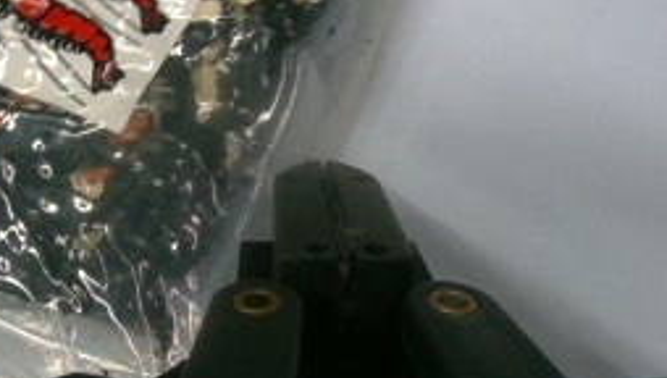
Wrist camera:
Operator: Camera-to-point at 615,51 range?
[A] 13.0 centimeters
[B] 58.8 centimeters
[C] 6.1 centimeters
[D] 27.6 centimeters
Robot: A
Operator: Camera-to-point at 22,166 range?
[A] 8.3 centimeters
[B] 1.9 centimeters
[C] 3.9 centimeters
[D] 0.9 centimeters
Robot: A
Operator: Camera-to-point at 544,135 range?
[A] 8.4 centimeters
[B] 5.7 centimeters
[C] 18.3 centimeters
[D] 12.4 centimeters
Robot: D
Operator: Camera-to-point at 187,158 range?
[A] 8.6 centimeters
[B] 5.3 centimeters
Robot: A
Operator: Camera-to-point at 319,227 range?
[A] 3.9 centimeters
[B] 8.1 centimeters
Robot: B
